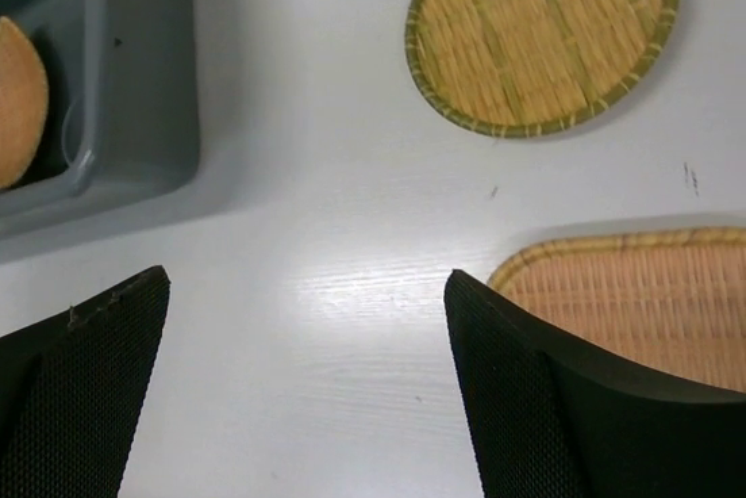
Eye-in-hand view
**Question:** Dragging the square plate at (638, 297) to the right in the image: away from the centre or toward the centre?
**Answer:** Away from the centre

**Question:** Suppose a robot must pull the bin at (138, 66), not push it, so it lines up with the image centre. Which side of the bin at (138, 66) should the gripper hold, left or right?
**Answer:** Right

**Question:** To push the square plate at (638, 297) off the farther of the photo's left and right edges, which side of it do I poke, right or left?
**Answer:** Right

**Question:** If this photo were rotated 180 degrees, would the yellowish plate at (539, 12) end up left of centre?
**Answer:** Yes

